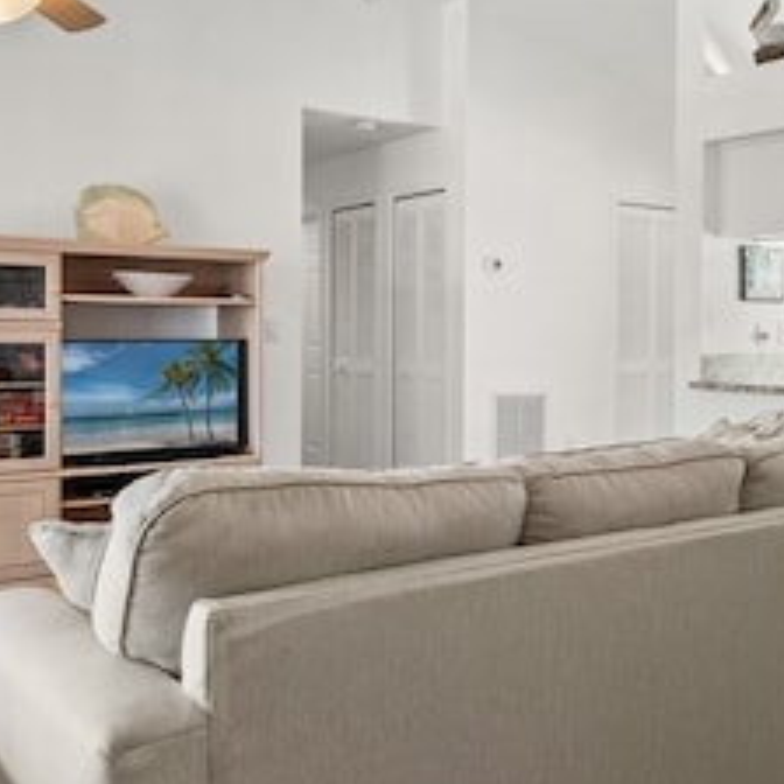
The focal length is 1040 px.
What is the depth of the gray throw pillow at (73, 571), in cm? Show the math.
Edge pixels: (79, 522), (79, 611)
Physical size ≈ 14.8 cm
Size in pixels = 611 − 522 = 89 px
Distance = focal length × physical size / size in pixels = 1040 × 14.8 / 89 = 172.9 cm
